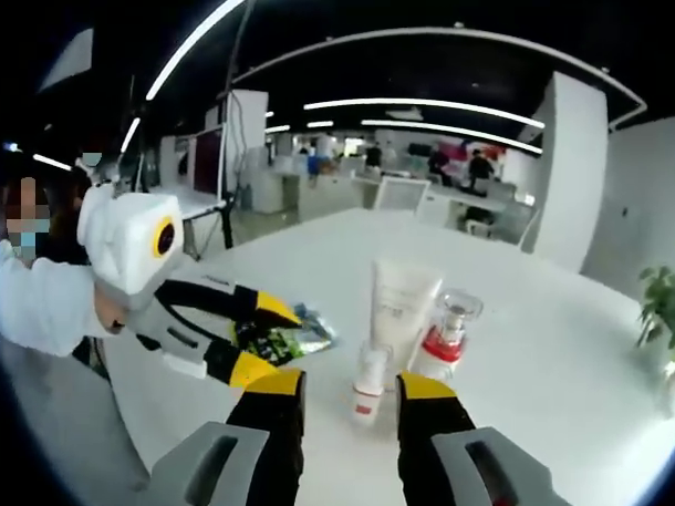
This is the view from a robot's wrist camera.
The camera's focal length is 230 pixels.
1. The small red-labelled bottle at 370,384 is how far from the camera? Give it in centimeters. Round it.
Approximately 17 centimeters
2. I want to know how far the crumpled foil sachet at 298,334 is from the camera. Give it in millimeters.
Approximately 354 millimeters
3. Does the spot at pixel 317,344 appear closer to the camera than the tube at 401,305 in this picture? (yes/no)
No
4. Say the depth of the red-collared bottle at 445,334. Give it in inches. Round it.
Approximately 7 inches
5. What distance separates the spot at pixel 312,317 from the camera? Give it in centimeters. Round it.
Approximately 40 centimeters
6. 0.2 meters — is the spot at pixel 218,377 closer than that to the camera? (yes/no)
Yes
